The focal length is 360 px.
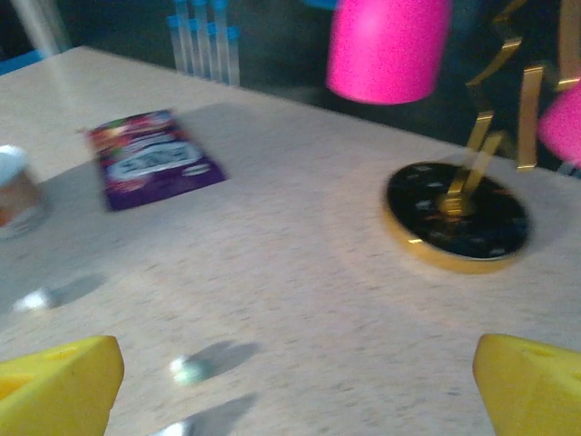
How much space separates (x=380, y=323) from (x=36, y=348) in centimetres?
27.8

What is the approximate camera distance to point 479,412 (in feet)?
0.831

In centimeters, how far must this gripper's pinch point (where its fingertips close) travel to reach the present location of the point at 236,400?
19.2

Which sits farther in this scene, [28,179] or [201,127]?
[201,127]

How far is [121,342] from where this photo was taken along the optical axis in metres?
0.282

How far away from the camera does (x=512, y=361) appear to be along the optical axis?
0.078 metres

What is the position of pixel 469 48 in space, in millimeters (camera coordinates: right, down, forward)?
(212, -206, 419)

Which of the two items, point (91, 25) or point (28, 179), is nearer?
point (28, 179)

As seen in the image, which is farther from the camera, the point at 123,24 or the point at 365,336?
the point at 123,24

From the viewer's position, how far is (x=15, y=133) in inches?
19.26

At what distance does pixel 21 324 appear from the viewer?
0.955 feet

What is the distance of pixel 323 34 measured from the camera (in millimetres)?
487

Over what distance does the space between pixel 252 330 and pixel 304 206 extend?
0.517 feet

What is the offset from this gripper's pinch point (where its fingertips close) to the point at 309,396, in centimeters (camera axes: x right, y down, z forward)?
(1.1, 9.3, 16.6)

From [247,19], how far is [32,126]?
0.346 metres

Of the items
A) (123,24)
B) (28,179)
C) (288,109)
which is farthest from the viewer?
(123,24)

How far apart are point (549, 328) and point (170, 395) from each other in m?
0.315

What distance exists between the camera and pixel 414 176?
1.349 ft

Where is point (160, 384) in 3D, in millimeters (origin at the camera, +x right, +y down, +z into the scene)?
(-97, 121, 261)

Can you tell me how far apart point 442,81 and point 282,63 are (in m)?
0.233

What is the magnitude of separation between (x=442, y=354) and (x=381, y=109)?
357 millimetres

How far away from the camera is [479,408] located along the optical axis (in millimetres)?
255

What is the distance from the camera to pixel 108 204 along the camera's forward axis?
1.236 feet

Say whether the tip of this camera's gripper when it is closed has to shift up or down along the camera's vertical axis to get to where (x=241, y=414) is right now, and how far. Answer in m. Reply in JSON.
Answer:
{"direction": "down", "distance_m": 0.101}

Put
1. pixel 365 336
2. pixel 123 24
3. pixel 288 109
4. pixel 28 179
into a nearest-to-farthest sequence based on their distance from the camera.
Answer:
pixel 365 336
pixel 28 179
pixel 288 109
pixel 123 24

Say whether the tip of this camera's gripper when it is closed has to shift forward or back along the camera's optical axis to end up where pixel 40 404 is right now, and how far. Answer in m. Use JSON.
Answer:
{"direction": "back", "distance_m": 0.028}

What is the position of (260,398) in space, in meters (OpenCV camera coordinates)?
(-0.023, 0.128, 0.257)
